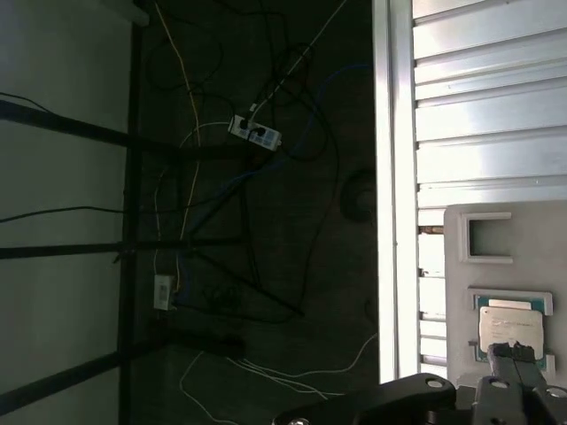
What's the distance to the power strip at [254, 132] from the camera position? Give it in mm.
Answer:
1155mm
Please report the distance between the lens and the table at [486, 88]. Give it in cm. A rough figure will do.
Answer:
26cm
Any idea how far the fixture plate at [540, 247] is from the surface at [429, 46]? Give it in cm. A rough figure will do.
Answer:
17cm
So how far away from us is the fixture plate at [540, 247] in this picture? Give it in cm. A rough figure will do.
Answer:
23cm
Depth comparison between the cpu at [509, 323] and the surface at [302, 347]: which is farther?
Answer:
The surface at [302, 347]
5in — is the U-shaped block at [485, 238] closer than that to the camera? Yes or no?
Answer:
No
